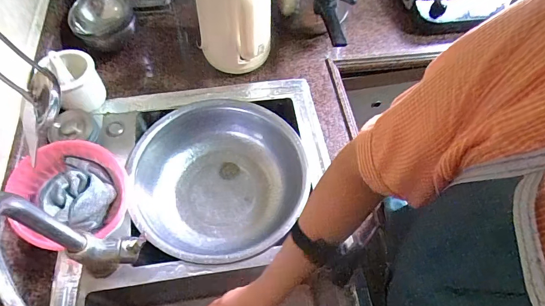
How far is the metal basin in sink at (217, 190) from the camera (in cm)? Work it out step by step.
Endpoints: (128, 181), (310, 181)
Actual size ≈ 37.0 cm
Size in pixels = 310 - 128 = 182 px
Focal length ≈ 350 px
Distance from the camera = focal length · actual size / size in pixels = 350 · 37.0 / 182 = 71.2 cm
